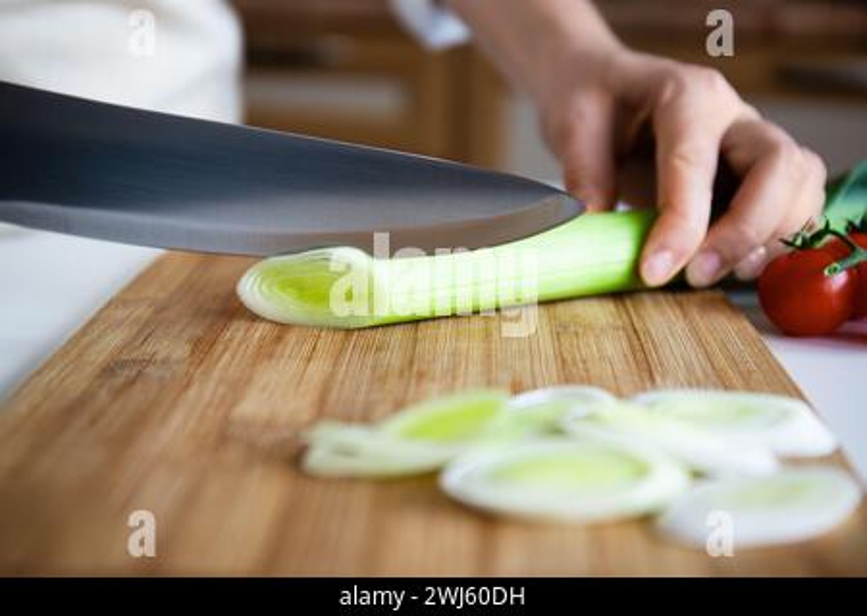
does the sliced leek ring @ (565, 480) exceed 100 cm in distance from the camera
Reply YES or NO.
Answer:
NO
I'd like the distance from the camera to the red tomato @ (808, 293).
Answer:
The camera is 65.6 cm from the red tomato @ (808, 293).
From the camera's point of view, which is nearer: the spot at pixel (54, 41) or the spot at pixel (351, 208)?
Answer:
The spot at pixel (351, 208) sits closer.
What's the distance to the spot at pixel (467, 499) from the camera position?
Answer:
It's 51.3 cm away.
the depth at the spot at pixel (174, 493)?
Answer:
Maybe 52.4 cm.
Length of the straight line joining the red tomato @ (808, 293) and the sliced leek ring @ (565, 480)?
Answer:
Around 17.3 cm.
